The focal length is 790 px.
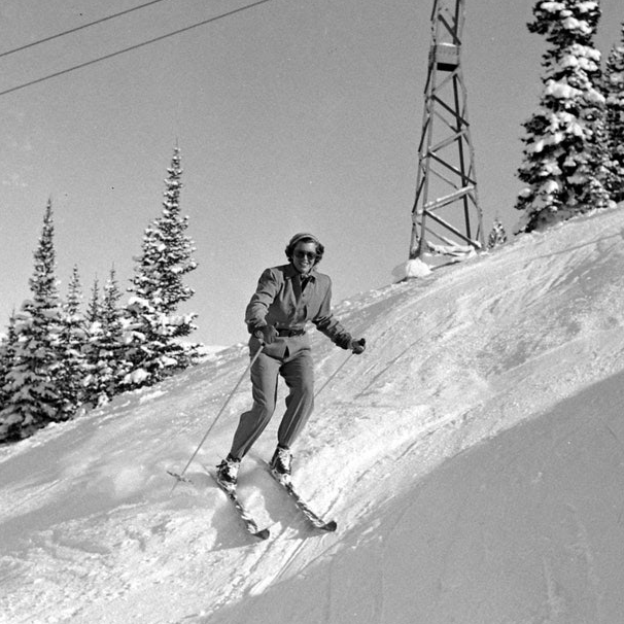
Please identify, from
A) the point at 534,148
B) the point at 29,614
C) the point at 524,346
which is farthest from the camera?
the point at 534,148

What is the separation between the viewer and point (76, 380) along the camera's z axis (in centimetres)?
4290

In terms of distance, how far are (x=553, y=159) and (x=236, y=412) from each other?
934 inches

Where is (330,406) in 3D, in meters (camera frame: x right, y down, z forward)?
(0.20, 1.06, 8.86)

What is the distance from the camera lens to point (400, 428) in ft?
25.4

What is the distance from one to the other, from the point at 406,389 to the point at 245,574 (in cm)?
364

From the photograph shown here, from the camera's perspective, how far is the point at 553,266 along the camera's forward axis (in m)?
11.7

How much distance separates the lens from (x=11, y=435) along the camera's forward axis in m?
36.4

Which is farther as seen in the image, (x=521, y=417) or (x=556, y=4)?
(x=556, y=4)

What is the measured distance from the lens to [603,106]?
30948 millimetres

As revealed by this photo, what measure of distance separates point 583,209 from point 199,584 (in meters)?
26.9

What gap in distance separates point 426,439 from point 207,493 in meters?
2.10

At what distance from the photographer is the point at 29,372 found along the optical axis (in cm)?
3695

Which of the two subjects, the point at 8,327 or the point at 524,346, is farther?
the point at 8,327

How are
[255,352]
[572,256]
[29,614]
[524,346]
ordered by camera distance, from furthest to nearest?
[572,256] > [524,346] > [255,352] > [29,614]

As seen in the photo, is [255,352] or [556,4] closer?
[255,352]

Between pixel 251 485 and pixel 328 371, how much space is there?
13.3 feet

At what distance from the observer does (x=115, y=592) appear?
5.70 metres

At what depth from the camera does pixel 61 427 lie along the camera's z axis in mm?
14092

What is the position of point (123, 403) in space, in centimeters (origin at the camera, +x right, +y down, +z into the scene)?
(-345, 166, 1427)

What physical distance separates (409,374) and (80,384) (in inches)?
1432

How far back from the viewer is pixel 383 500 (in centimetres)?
628

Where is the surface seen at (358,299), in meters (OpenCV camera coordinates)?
(0.96, -0.26, 16.26)
